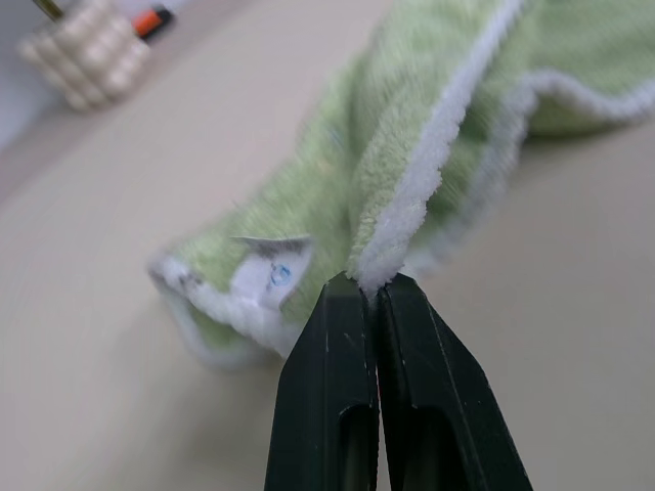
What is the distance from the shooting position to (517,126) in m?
0.131

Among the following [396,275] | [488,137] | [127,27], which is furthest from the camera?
[127,27]

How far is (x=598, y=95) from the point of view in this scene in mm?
140

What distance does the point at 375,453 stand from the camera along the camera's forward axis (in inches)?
2.52

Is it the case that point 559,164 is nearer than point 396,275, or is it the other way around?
point 396,275

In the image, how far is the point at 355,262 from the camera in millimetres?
84

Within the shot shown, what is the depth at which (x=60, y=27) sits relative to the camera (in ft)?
1.281

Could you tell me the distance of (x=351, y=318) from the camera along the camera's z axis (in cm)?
7.2

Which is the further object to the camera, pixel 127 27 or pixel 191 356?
pixel 127 27

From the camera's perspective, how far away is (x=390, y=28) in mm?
161

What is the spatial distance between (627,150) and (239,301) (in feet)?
0.476

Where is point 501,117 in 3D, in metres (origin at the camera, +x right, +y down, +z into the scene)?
(0.057, -0.043, 0.130)

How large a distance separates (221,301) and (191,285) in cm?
1.7

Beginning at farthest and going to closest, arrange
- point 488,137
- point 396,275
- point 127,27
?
point 127,27, point 488,137, point 396,275

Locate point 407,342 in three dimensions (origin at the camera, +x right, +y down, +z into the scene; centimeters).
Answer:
(1.3, 1.6, 6.8)

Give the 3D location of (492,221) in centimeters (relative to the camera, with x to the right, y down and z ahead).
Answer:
(5.7, -0.9, 14.0)

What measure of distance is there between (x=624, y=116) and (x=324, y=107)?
0.127 metres

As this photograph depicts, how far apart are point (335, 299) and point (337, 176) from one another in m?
0.101

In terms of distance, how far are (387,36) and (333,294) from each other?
12.4 cm

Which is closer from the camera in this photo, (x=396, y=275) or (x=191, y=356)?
(x=396, y=275)

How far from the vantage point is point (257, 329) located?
0.438 feet

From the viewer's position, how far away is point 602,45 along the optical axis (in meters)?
0.152

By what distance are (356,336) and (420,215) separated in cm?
3.6
